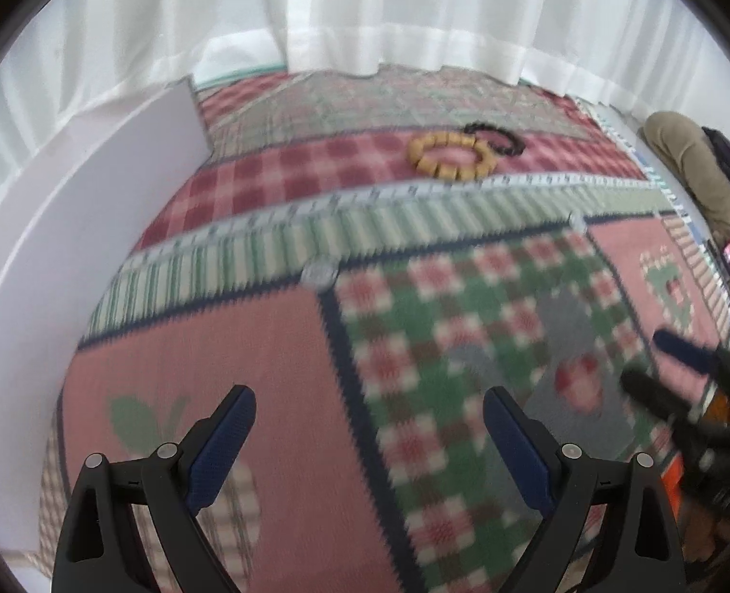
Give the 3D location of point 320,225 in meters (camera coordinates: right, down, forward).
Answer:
(-0.033, -0.052, 0.211)

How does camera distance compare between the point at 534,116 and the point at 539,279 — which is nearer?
the point at 539,279

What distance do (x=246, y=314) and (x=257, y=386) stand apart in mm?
48

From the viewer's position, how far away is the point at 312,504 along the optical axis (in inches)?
4.81

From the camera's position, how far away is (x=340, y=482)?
0.424 feet

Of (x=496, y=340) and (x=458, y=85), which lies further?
(x=458, y=85)

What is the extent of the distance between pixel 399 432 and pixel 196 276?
0.17 m

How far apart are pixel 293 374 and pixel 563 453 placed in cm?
13.7

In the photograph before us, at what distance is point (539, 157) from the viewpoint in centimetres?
28.3

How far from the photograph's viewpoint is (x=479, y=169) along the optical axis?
0.24 m

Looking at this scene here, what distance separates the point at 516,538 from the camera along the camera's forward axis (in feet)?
0.34

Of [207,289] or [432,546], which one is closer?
[432,546]

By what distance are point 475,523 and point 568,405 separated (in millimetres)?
95

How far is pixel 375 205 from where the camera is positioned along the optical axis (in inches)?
8.77

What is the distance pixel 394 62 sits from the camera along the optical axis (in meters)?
0.41

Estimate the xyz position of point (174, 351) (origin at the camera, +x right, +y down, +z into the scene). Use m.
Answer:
(-0.124, 0.035, 0.160)

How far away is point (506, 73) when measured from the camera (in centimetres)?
39.9
